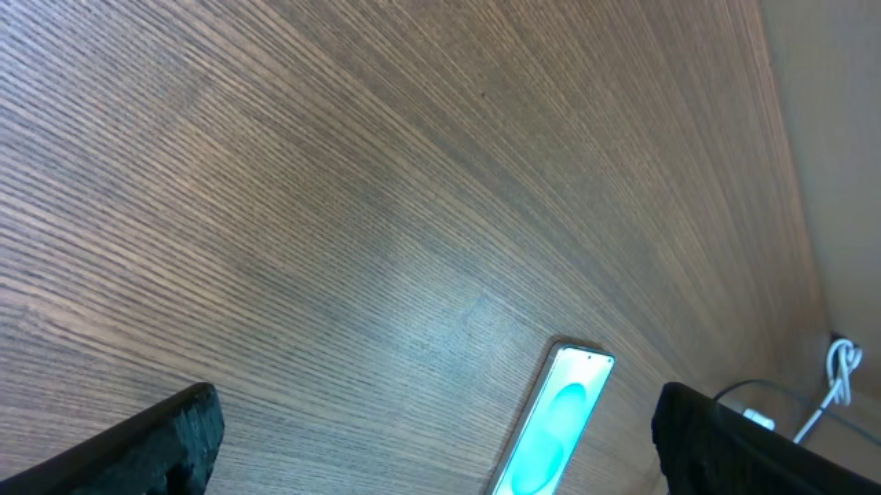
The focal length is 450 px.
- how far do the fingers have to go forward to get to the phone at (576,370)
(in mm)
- 170 millimeters
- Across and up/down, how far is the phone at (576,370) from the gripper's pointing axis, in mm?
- Right 94 millimeters, down 140 millimeters
